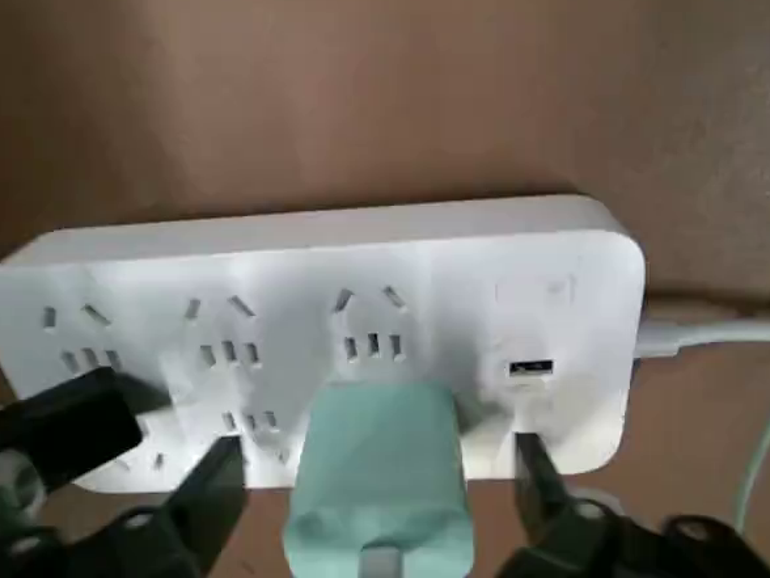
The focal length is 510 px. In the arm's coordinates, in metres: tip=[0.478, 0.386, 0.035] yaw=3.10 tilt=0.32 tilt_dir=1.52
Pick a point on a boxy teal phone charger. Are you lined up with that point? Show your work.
Boxy teal phone charger: at (376, 479)
Where the gripper would land: (388, 382)
Error right in the picture ~ 0.001 m
Error up in the picture ~ 0.021 m, ignoring height (the point only appears below the landing spot because of the viewpoint)
Picture right, in the arm's axes = (cos(yaw), sin(yaw)) = (cos(3.10), sin(3.10)) = (-0.999, 0.042)
Picture up, in the arm's axes = (-sin(yaw), cos(yaw)) = (-0.042, -0.999)
Move = error right * picture right + error up * picture up = 0.001 * (-0.999, 0.042) + 0.021 * (-0.042, -0.999) = (-0.002, -0.021) m
Goal = tip + move = (0.478, 0.386) + (-0.002, -0.021) = (0.476, 0.365) m
Length of the move = sqrt((-0.002)**2 + (-0.021)**2) = 0.021 m
Lined up (within 0.02 m)? 0.021 >= 0.02, so no
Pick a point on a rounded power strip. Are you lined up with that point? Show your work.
Rounded power strip: at (317, 328)
Where the gripper would land: (388, 382)
Error right in the picture ~ -0.017 m
Error up in the picture ~ 0.041 m
Picture right, in the arm's axes = (cos(yaw), sin(yaw)) = (cos(3.10), sin(3.10)) = (-0.999, 0.042)
Picture up, in the arm's axes = (-sin(yaw), cos(yaw)) = (-0.042, -0.999)
Move = error right * picture right + error up * picture up = -0.017 * (-0.999, 0.042) + 0.041 * (-0.042, -0.999) = (0.015, -0.042) m
Goal = tip + move = (0.478, 0.386) + (0.015, -0.042) = (0.493, 0.344) m
Length of the move = sqrt(0.015**2 + (-0.042)**2) = 0.045 m
Lined up (within 0.02 m)? 0.045 >= 0.02, so no
